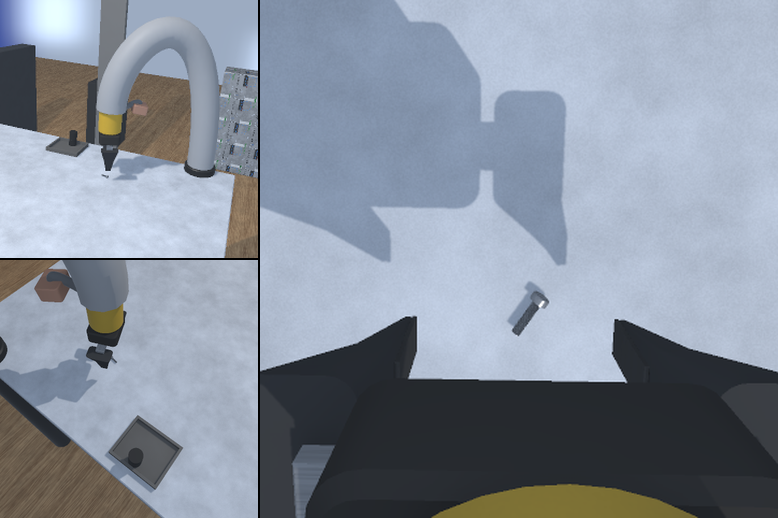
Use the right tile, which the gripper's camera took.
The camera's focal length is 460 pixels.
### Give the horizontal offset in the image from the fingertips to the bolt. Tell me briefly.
Relative to the jaws, the side-to-side position of the bolt is 0.008 metres right.

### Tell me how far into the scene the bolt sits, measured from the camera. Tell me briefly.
The z-distance from the camera to the bolt is 0.186 metres.

